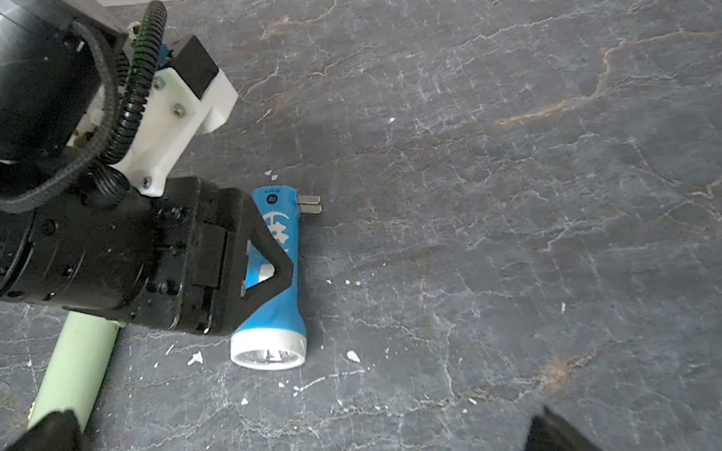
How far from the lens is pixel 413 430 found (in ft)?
0.965

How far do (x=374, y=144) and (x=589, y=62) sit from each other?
180 mm

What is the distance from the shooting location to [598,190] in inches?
13.20

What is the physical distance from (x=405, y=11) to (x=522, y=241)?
227 millimetres

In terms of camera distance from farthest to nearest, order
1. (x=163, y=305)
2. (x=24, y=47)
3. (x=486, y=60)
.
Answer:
(x=486, y=60) → (x=163, y=305) → (x=24, y=47)

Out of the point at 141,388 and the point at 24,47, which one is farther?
the point at 141,388

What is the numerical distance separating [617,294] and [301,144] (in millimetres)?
240

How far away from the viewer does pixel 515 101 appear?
0.370 m

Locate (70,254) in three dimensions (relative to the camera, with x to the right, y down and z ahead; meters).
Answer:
(-0.107, 0.010, 0.161)

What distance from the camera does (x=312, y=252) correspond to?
1.126 feet

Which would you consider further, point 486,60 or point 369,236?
point 486,60

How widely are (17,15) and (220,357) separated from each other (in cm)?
25.8

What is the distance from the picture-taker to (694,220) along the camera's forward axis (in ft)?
1.051

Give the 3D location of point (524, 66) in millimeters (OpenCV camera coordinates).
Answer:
(131, -122, 380)

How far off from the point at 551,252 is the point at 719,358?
0.316ft

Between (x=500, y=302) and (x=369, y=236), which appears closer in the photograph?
(x=500, y=302)

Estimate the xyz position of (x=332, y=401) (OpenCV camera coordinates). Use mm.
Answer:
(-20, 102, 305)

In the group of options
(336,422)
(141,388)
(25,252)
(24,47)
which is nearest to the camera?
(24,47)

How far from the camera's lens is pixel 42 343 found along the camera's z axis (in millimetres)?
344

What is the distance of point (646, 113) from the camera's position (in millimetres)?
352

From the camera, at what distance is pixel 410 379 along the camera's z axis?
30.5 centimetres

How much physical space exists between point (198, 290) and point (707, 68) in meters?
0.386

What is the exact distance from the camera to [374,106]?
1.261 ft
